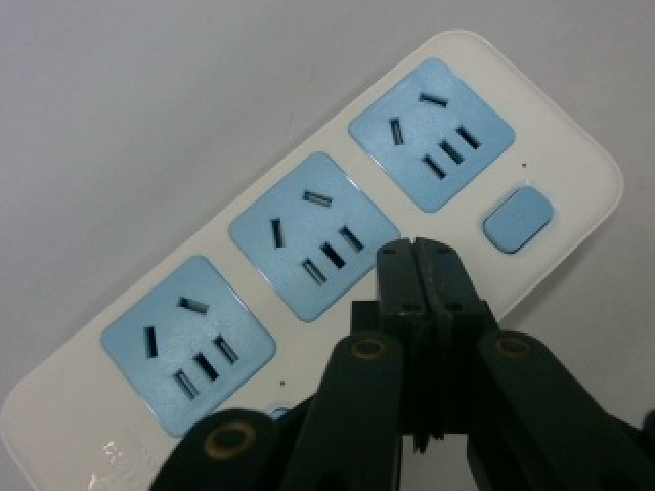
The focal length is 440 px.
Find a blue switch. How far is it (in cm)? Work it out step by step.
Position in the image: (522, 213)
Edge pixels: (493, 243), (543, 194)
Size in the image = sqrt((543 - 493)^2 + (243 - 194)^2) = 70 px
True size: about 1.9 cm
Depth = focal length * true size / size in the image = 440 * 1.9 / 70 = 11.9 cm
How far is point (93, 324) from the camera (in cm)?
11.5
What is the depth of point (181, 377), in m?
0.111
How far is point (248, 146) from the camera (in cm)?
15.6
